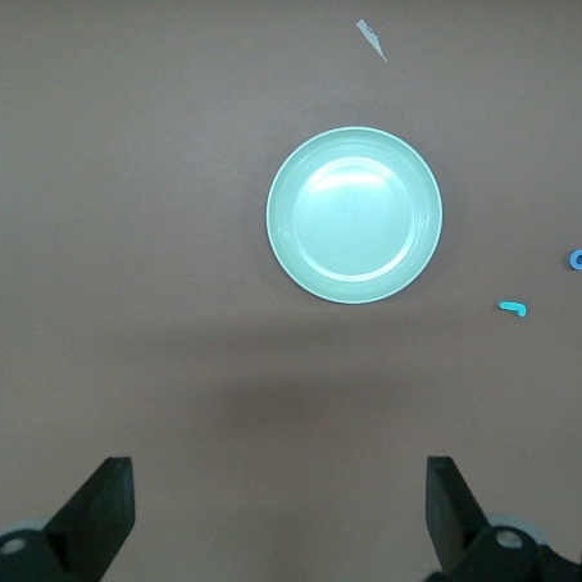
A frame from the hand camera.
the green plate physical width (inches): 7.8
